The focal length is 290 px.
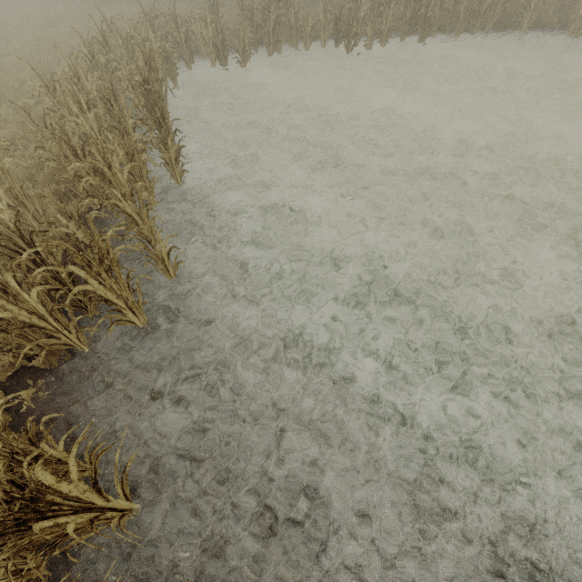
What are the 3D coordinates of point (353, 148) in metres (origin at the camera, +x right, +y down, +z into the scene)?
(1.67, -3.81, 7.79)

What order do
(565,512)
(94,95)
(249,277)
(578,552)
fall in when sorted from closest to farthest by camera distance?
1. (578,552)
2. (565,512)
3. (249,277)
4. (94,95)

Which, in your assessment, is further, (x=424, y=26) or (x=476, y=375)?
(x=424, y=26)

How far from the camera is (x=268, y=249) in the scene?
5.54 meters

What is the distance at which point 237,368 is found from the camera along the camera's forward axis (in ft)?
13.5

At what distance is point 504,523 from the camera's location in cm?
301

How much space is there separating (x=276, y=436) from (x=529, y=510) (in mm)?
2787

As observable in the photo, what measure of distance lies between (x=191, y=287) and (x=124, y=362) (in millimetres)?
1526

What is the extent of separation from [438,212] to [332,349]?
3.97 m

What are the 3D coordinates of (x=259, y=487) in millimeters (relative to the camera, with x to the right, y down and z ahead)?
(-352, 2208, 3264)

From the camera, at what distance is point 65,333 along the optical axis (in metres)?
3.92

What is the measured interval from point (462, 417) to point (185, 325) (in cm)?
406

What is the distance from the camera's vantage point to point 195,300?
4859mm

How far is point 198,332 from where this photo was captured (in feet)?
14.7

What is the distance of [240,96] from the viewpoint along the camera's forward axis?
10125 mm

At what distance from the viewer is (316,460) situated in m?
3.41

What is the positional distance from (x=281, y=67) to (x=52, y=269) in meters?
11.9

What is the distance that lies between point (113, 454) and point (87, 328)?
1610mm

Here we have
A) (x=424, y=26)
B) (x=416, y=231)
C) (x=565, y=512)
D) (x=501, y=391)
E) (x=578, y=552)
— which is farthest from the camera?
(x=424, y=26)

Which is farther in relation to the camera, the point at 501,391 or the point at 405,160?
the point at 405,160

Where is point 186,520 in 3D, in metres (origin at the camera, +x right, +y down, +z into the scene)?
(-1.11, 2.45, 3.10)

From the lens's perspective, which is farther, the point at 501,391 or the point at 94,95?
the point at 94,95

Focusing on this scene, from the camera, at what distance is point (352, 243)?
5586mm
